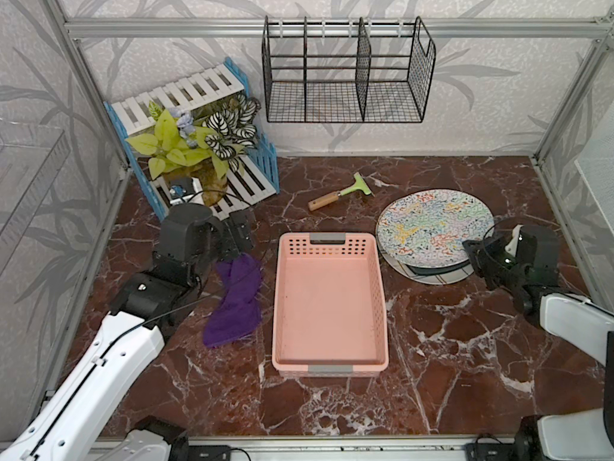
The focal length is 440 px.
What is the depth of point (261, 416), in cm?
81.0
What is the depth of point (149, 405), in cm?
82.2
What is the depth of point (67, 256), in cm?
101.1
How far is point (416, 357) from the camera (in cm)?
87.8
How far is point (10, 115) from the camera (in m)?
0.827
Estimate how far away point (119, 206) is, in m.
1.141
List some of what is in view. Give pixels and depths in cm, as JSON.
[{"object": "black wire basket", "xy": [313, 71], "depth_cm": 107.6}, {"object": "blue white slatted crate", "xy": [126, 114], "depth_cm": 92.6}]
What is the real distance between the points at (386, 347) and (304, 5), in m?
0.717
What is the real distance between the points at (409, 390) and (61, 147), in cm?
77.1
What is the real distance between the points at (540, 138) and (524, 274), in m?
0.645
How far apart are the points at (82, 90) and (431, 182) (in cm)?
90.7
